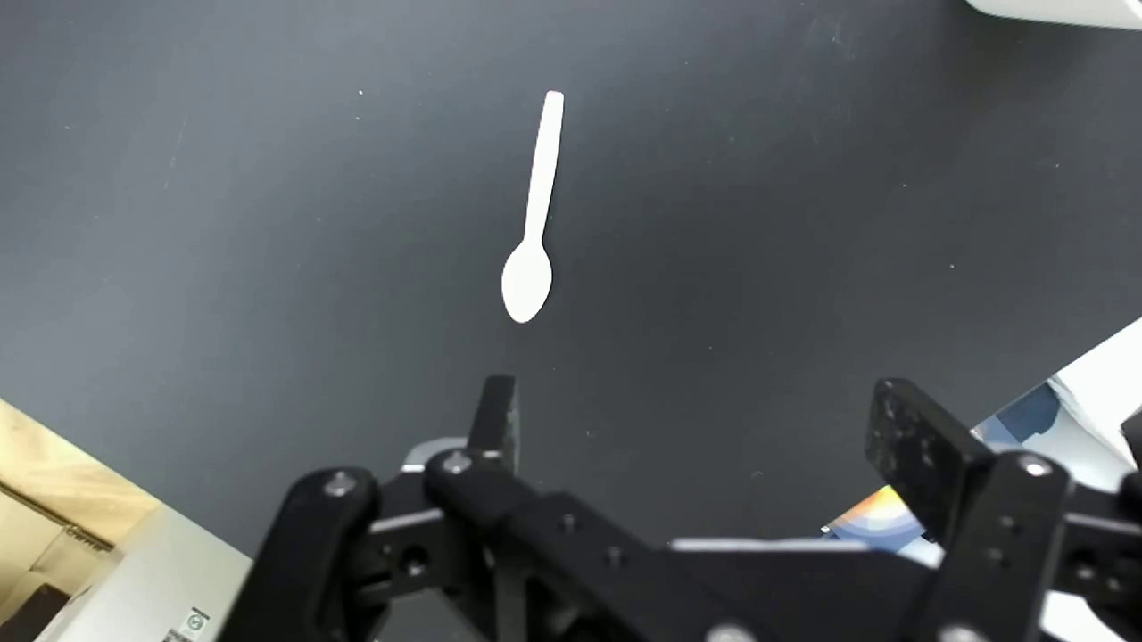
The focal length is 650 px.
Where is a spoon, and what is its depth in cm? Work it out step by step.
Location: (527, 280)
Opposite edges: (516, 321), (561, 137)
Size in pixels = √((561 - 516)² + (321 - 137)²) = 189 px
Actual size ≈ 12.6 cm
Depth = focal length × actual size / size in pixels = 650 × 12.6 / 189 = 43.3 cm
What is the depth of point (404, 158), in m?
0.406
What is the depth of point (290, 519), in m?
0.099
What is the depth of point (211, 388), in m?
0.472
